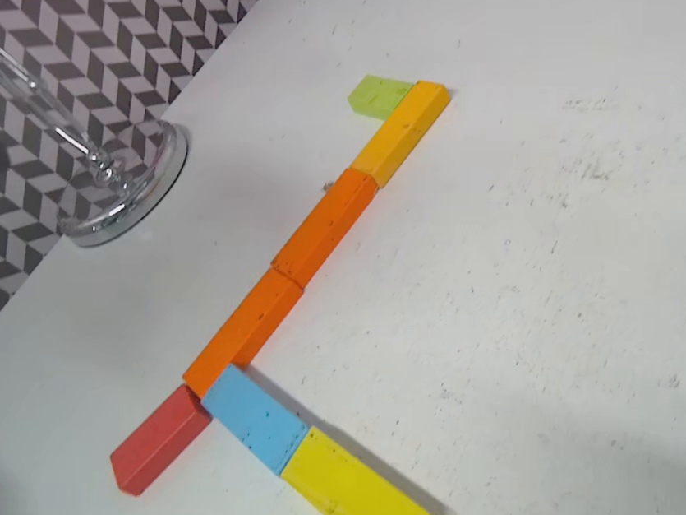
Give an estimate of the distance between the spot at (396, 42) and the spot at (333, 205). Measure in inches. 7.6 in or so.
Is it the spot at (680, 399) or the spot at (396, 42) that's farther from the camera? The more distant is the spot at (396, 42).
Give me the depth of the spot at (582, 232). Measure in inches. 11.5 in, roughly.
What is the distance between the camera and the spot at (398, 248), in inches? The depth is 13.9 in.
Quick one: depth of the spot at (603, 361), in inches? Looks like 9.7 in.
